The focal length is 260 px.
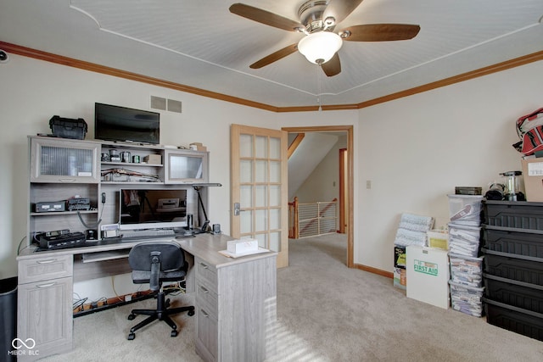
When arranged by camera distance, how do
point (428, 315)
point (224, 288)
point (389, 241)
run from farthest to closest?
point (389, 241) > point (428, 315) > point (224, 288)

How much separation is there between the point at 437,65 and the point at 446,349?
8.97 ft

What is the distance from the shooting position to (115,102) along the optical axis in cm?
287

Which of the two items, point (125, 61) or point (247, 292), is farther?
point (125, 61)

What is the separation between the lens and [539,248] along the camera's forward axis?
7.21 ft

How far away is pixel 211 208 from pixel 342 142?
484cm

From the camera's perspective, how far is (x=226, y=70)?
2908 mm

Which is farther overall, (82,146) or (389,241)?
(389,241)

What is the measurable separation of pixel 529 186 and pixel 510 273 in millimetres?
803

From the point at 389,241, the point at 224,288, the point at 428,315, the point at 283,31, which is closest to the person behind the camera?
the point at 224,288

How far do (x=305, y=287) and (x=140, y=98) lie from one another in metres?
3.09

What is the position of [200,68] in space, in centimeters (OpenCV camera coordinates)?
(-79, -125, 284)

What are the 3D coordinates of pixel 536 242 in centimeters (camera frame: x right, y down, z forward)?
(228, 53, 220)

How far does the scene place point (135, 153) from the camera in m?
2.91

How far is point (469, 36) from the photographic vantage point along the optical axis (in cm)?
224

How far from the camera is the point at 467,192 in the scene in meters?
2.73

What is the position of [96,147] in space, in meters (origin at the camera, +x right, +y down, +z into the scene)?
(-1.67, -0.32, 2.44)

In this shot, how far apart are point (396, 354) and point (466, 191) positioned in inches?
72.1

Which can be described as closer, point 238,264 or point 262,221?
point 238,264

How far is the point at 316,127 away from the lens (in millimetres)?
4199

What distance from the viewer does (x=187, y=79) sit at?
3.13 m

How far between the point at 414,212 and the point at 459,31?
213 centimetres

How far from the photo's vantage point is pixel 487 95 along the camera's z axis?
9.21 ft
